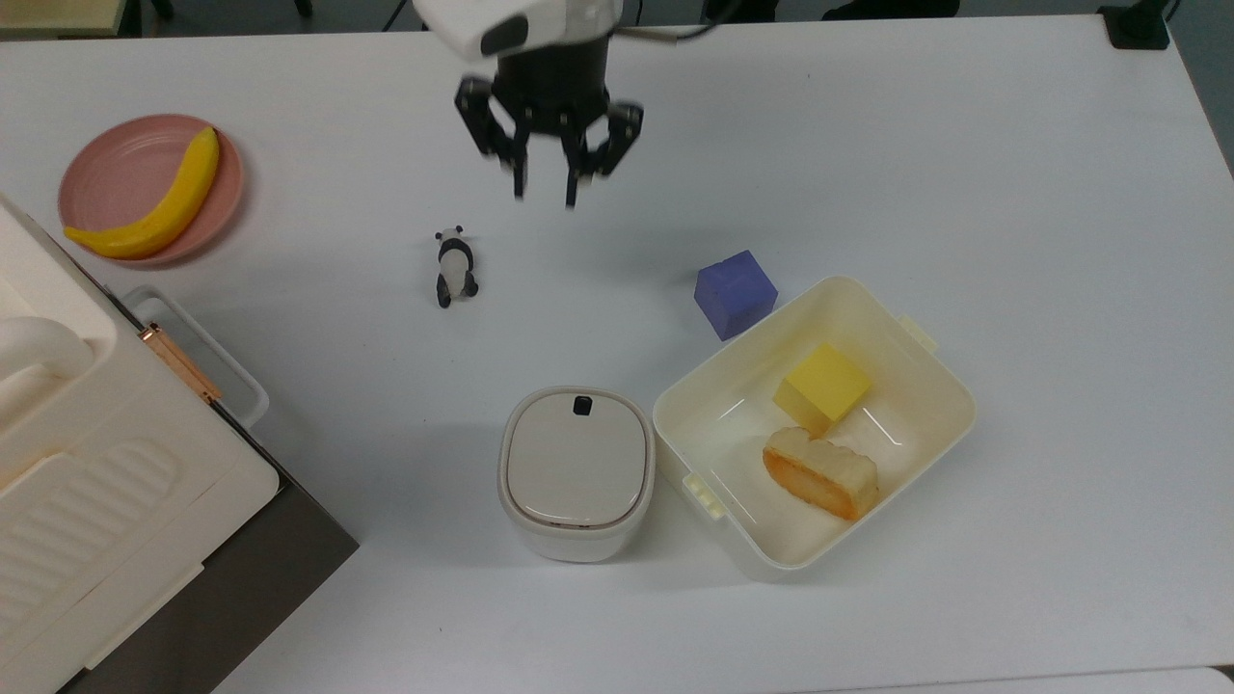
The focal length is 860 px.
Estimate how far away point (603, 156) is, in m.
0.644
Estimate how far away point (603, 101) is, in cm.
60.8
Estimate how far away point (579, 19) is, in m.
0.519
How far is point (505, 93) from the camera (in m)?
0.609
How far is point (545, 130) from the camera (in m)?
0.633
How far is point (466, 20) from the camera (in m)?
0.494
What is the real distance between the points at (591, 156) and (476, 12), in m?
0.184
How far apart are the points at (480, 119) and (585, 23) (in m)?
0.138
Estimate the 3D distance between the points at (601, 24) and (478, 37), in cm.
8.2
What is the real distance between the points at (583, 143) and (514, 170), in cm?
5.8
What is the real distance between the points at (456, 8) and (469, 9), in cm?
0.8
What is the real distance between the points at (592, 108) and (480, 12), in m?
0.131
